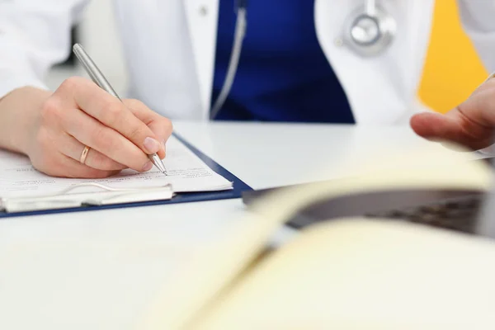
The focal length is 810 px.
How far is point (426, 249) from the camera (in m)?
0.412
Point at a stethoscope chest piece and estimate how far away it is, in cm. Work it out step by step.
Location: (369, 31)
Edges: (342, 40), (396, 24)
Size in pixels = √((396 - 342)² + (40 - 24)²) = 56 px
Actual size ≈ 5.9 cm
Depth = focal length · actual size / size in pixels = 810 · 5.9 / 56 = 85.3 cm
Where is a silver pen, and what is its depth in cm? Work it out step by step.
Location: (106, 87)
Edges: (76, 44), (165, 174)
Size in pixels = √((165 - 76)² + (174 - 44)²) = 158 px
Actual size ≈ 11.6 cm
Depth = focal length · actual size / size in pixels = 810 · 11.6 / 158 = 59.5 cm
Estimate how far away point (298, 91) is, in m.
0.975
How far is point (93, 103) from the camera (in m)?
0.551
